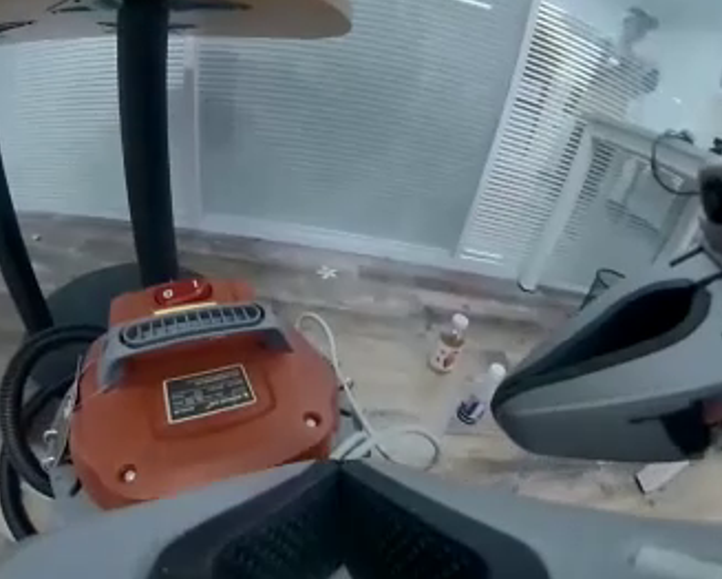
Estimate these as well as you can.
Prompt: Could you estimate how far the surface at [327, 133] is from the camera (millimeters)? Tell me briefly.
Response: Approximately 1106 mm.

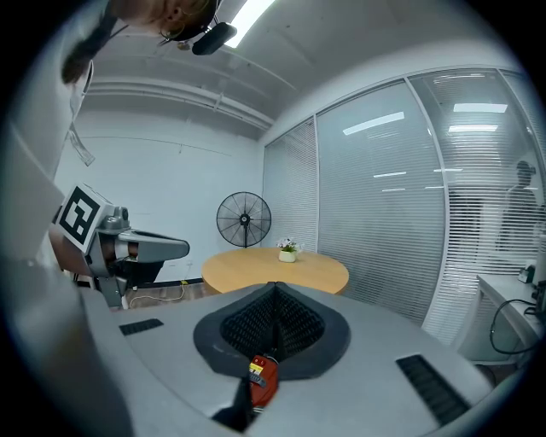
Prompt: Could you estimate how far the surface at [294, 218] is from the camera (millimeters)? Tell me briefly.
Response: Approximately 1557 mm.

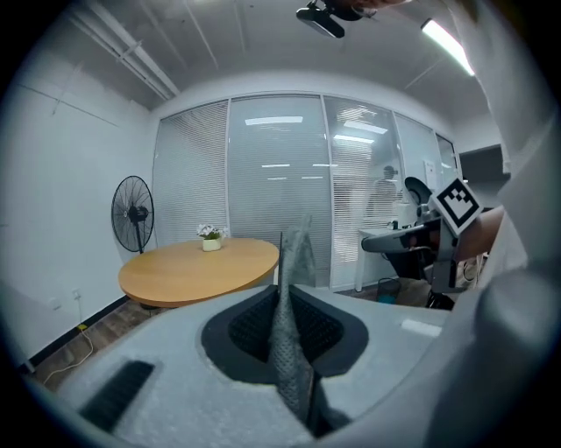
Prompt: Could you estimate how far the surface at [317, 221] is from the camera (millimeters)? Tell me briefly.
Response: Approximately 1351 mm.

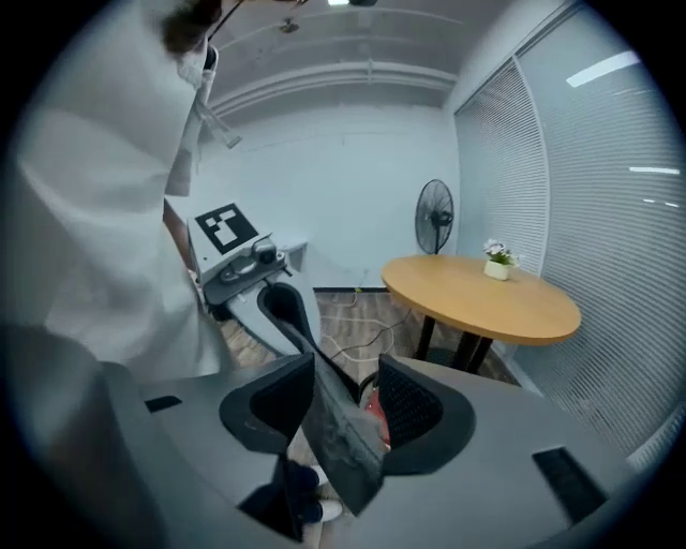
Prompt: Could you estimate how far the fan @ [433, 213] is from the camera (millimeters)? Tell me briefly.
Response: Approximately 1489 mm.

